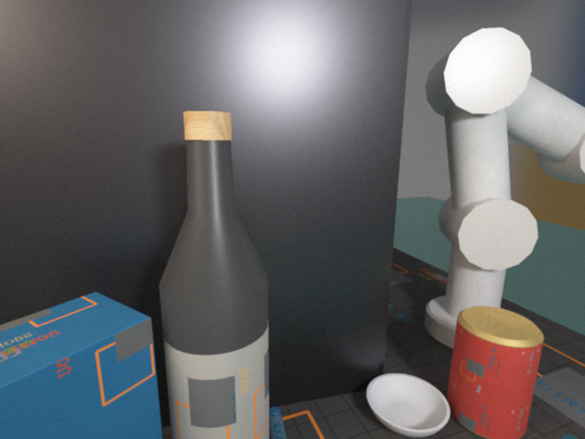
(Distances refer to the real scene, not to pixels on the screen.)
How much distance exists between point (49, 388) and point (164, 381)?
17.4 centimetres

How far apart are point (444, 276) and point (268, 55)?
62.3 centimetres

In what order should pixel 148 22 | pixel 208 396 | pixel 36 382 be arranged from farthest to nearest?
pixel 148 22, pixel 208 396, pixel 36 382

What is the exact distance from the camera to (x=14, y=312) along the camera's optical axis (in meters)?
0.29

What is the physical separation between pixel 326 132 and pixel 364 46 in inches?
3.30

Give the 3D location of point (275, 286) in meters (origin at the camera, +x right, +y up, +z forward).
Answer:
(-0.017, -0.067, 0.342)

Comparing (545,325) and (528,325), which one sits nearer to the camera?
(528,325)

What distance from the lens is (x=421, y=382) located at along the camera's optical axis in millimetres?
382

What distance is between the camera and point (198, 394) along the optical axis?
22.5 cm

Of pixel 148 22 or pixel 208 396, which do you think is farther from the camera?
pixel 148 22

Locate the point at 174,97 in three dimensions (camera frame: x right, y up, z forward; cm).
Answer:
(-9.7, 10.0, 28.2)

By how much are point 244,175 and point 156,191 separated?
0.08 metres

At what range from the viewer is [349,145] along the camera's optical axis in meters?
0.33

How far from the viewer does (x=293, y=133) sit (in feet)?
1.02

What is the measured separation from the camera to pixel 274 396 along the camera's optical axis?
0.37 m

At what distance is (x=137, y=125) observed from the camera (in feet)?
0.92

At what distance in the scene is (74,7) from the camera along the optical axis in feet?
0.83
